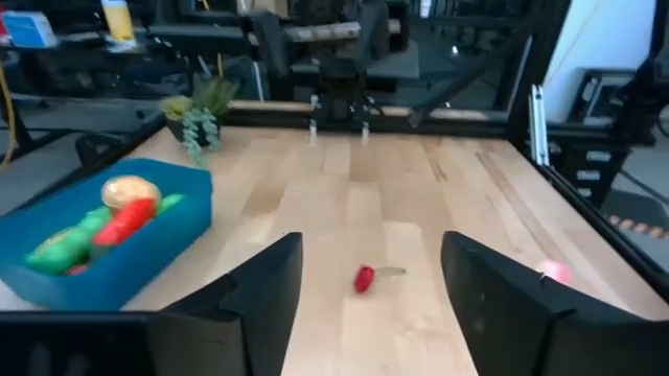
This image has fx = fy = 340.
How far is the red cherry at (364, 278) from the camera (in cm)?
32.7
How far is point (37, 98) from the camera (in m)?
3.21
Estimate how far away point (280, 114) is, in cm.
73.9
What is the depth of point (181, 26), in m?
1.00
